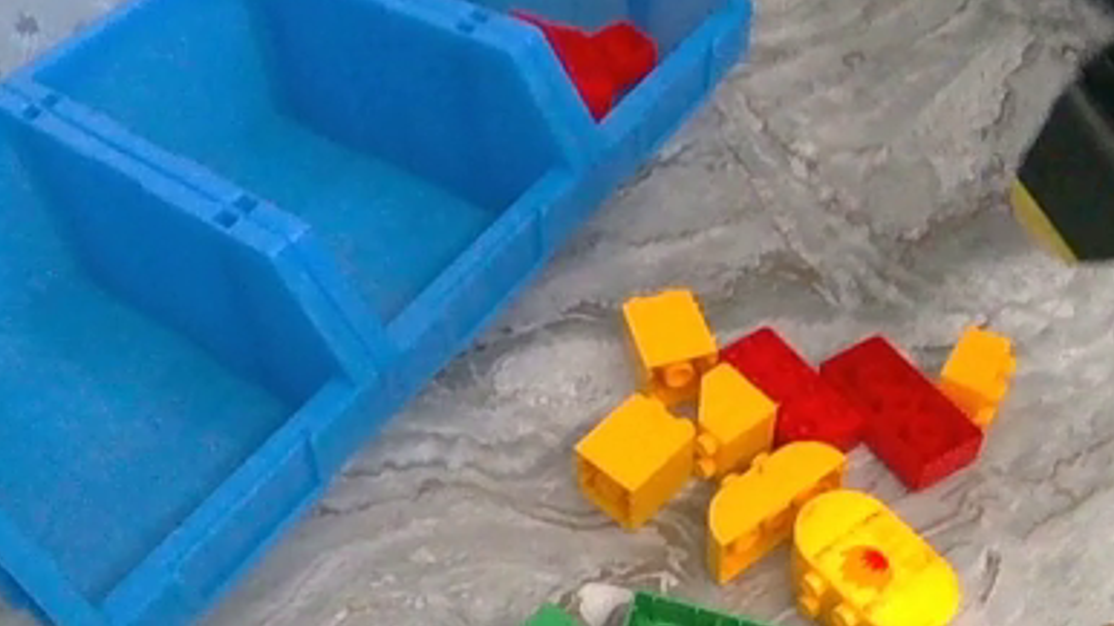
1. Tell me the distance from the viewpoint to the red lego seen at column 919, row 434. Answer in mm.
Estimated at 460 millimetres.
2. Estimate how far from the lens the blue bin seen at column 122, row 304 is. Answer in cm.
Maybe 58 centimetres.
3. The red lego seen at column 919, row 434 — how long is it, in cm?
I'd put the red lego seen at column 919, row 434 at 7 centimetres.
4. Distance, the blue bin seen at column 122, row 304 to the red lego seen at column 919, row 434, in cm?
Just about 38 centimetres.
